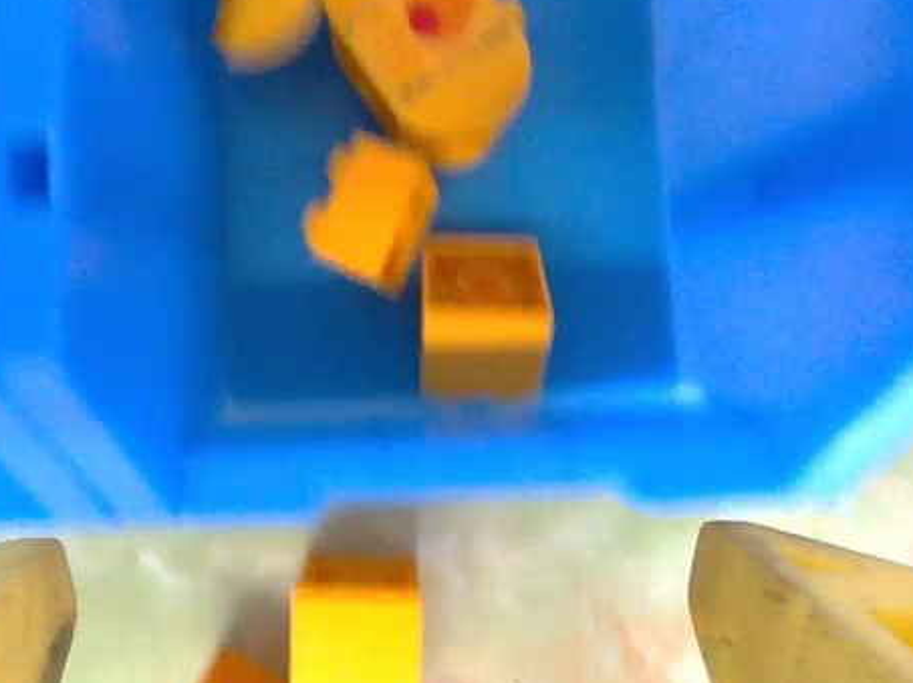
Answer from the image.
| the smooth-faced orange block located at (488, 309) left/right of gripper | right |
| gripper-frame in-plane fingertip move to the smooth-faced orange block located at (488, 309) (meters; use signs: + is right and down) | (0.028, 0.020) |
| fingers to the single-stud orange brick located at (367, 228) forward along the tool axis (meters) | 0.112 |
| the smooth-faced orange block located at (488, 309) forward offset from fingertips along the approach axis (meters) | 0.103 |
